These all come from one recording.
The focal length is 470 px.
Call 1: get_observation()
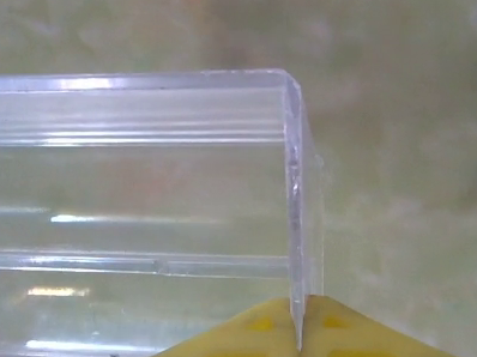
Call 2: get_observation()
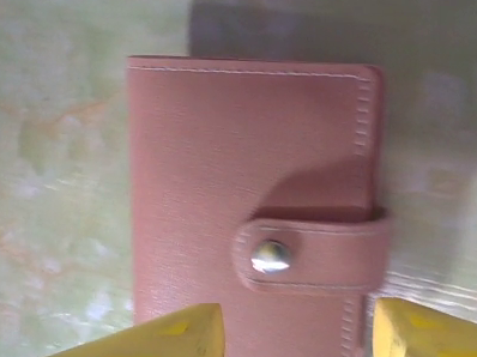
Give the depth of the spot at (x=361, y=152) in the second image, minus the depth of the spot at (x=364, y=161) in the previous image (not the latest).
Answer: -3.9 cm
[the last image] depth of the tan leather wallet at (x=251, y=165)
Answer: 13.0 cm
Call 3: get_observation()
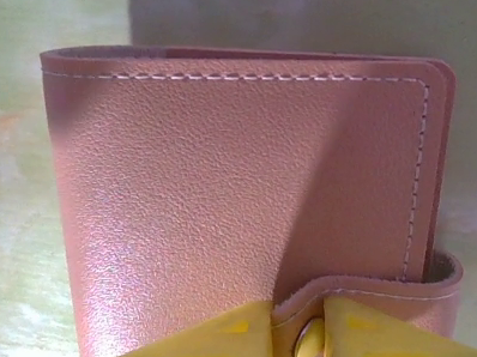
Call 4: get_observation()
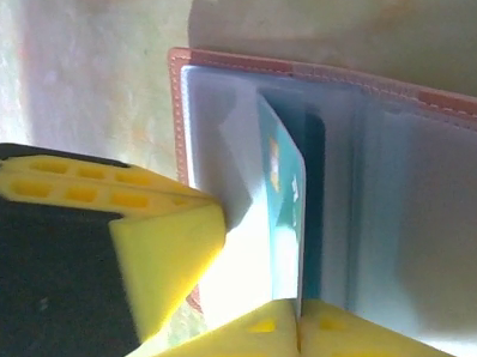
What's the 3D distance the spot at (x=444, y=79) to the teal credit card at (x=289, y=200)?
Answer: 4.5 cm
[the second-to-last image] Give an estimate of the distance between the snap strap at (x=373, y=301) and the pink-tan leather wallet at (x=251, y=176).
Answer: 3.4 cm
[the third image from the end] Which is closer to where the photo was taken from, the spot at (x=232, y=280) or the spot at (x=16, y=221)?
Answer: the spot at (x=232, y=280)
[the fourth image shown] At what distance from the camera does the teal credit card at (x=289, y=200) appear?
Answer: 11.4 cm
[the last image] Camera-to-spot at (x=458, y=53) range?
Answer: 8.6 cm
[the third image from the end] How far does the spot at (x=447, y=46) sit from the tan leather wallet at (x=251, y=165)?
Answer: 6.5 cm
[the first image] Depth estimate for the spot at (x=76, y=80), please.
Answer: 18.4 cm
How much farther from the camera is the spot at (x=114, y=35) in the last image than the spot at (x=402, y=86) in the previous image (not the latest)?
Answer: 13.1 cm
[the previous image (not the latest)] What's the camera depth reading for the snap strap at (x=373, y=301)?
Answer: 9.0 cm
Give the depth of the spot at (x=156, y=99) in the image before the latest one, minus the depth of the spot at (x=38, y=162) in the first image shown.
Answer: -11.3 cm
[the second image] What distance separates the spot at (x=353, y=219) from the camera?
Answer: 12.8 cm
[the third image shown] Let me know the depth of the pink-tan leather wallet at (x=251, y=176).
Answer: 8.6 cm
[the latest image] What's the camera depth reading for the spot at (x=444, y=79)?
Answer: 9.0 cm
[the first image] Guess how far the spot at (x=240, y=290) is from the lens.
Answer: 18.1 cm
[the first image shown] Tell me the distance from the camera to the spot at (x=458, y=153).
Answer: 15.4 cm
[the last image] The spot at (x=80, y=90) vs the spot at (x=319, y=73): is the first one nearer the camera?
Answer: no
